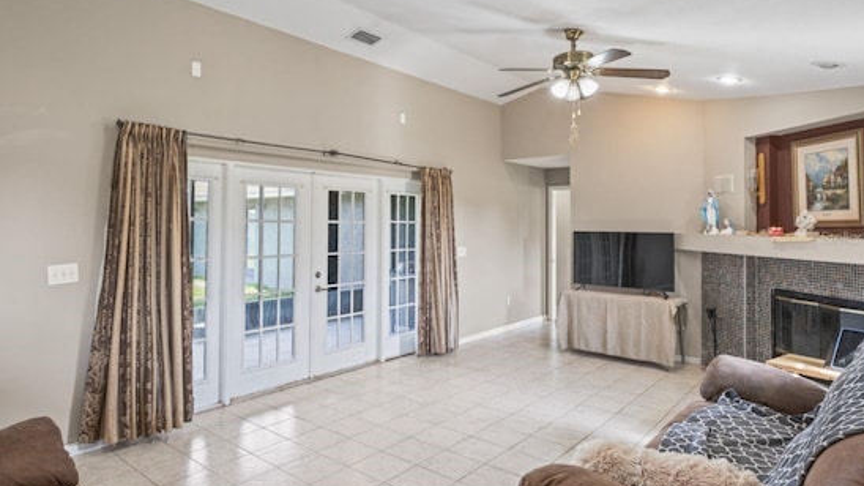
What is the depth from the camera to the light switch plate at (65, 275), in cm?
339.1
